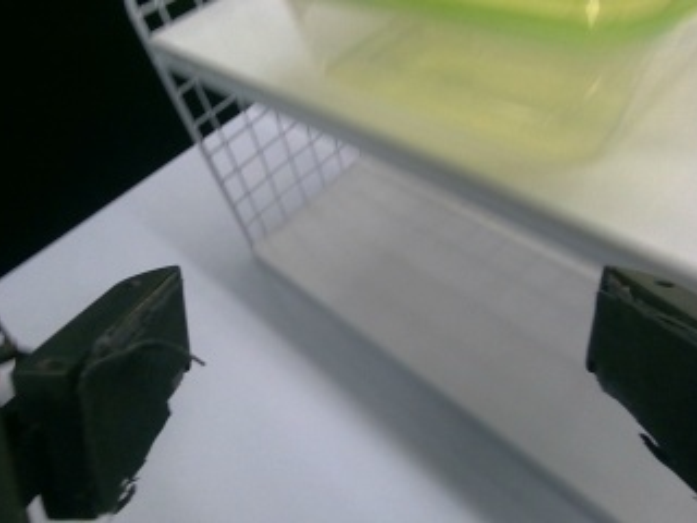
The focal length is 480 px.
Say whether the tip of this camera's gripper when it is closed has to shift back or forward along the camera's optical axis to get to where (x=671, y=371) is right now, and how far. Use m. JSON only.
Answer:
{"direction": "back", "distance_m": 0.039}

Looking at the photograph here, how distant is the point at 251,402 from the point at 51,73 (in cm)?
79.9

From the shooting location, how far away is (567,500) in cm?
26.5

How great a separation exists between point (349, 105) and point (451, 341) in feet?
0.628

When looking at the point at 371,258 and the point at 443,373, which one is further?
the point at 371,258

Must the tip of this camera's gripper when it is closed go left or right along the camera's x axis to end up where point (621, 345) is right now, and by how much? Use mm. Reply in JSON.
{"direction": "right", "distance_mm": 40}

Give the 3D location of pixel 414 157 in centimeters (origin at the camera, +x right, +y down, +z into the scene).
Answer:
(2.3, -3.7, 16.7)

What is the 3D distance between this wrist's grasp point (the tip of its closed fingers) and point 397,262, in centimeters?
26.4

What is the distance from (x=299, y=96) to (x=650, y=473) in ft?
0.867

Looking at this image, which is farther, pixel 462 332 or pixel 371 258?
pixel 371 258

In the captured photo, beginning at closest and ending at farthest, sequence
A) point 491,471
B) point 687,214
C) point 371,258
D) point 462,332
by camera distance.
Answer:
point 687,214
point 491,471
point 462,332
point 371,258

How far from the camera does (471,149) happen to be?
0.159 meters

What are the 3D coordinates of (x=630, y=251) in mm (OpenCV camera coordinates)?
(75, -3, 125)

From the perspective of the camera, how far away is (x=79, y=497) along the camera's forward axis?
0.065 m

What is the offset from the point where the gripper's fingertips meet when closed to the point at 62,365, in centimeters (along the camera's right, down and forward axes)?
(-4.6, 0.7, -5.2)

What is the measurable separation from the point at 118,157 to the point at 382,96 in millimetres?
914

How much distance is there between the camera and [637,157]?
0.143 meters

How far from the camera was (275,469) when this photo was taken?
30.8cm

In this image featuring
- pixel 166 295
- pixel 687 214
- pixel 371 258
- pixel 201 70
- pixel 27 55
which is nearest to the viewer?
pixel 166 295

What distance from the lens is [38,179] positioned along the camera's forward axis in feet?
2.900

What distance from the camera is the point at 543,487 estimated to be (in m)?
0.271

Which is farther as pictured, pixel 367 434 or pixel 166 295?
pixel 367 434

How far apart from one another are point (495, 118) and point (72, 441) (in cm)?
15.5

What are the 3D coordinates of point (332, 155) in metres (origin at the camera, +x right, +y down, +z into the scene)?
(-0.016, -0.105, 0.470)

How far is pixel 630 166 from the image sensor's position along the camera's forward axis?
5.57 inches

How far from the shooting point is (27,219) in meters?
0.899

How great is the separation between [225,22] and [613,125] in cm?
21.5
